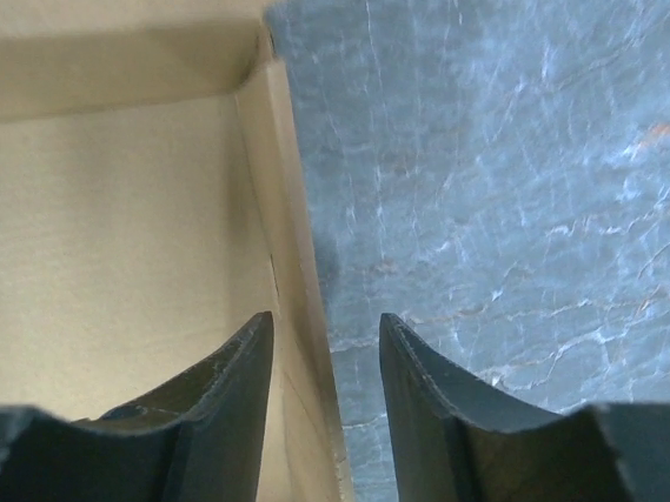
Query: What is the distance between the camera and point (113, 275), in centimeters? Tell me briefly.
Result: In this image, the depth of point (113, 275) is roughly 15.8 centimeters.
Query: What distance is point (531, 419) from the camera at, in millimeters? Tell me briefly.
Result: Point (531, 419) appears at a camera distance of 70 millimeters.
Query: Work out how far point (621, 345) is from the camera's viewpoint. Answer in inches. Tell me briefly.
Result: Point (621, 345) lies at roughly 9.6 inches from the camera.
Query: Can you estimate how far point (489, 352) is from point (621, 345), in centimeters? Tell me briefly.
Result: Taking depth into account, point (621, 345) and point (489, 352) are 8.4 centimeters apart.
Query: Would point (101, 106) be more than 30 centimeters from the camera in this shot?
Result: no
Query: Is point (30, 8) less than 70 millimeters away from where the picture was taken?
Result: no
